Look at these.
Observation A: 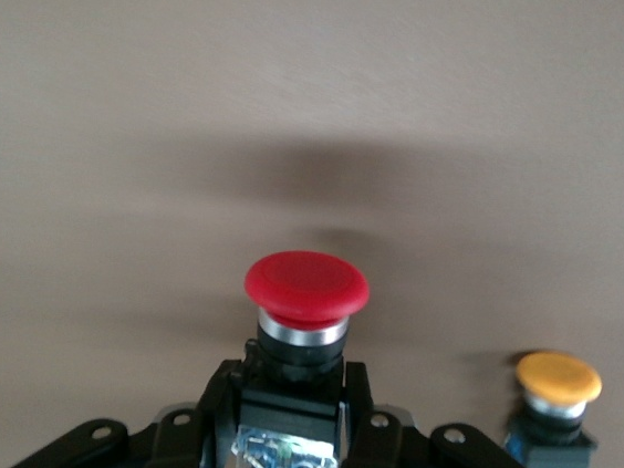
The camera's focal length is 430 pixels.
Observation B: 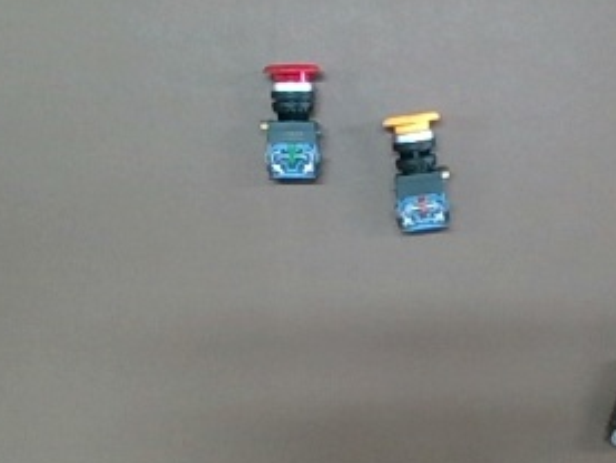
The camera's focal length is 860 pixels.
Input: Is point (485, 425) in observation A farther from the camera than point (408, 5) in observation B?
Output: Nope.
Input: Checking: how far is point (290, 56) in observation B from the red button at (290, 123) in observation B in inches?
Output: 2.1 inches.
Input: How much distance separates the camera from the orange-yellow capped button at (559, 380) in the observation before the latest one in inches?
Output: 8.6 inches.
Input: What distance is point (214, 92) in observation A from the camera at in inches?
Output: 8.4 inches.
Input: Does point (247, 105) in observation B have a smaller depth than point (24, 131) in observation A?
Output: Nope.
